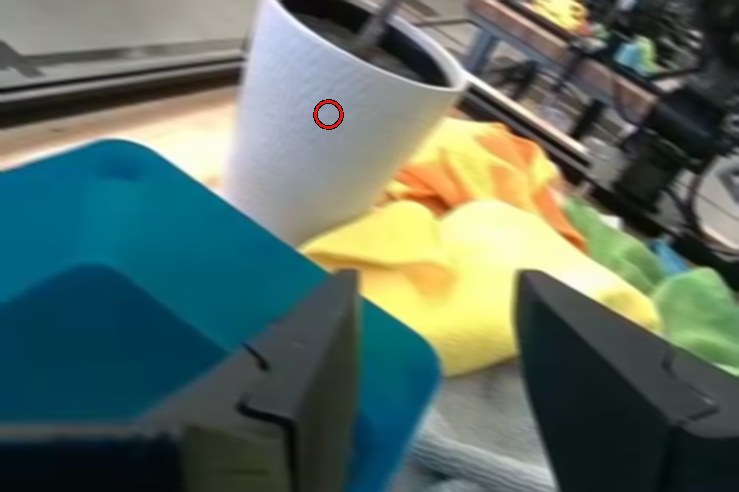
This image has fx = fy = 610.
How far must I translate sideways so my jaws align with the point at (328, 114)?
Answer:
left 44 millimetres
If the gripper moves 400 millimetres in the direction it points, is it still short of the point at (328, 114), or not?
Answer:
nope
